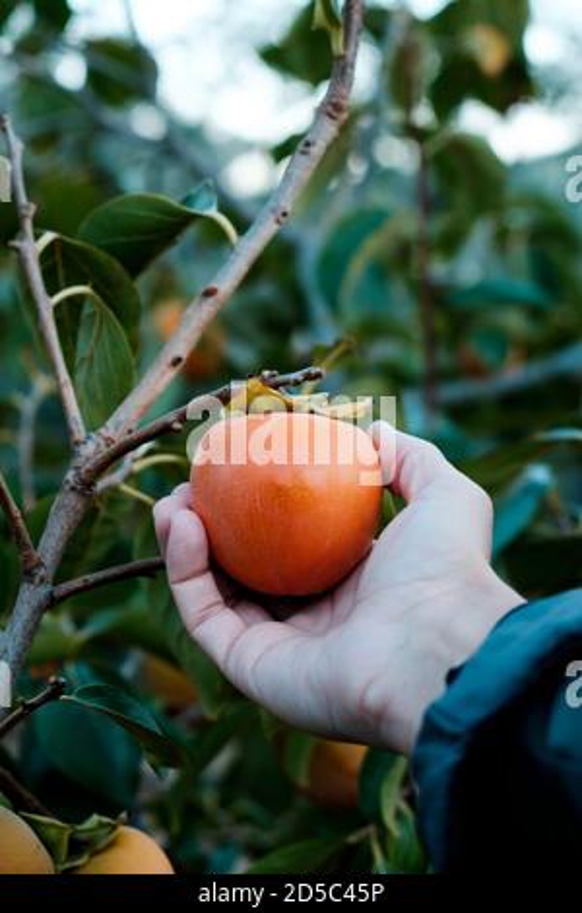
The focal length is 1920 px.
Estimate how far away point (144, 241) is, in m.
0.863
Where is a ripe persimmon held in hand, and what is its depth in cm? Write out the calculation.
Pixel: (288, 500)
Edge pixels: (196, 453), (371, 542)
Size in the image = √((371 - 196)² + (542 - 453)²) = 196 px
Real size ≈ 7.3 cm
Distance = focal length · real size / size in the image = 1920 · 7.3 / 196 = 71.5 cm
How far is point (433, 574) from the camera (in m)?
0.699
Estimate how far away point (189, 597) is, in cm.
73.9
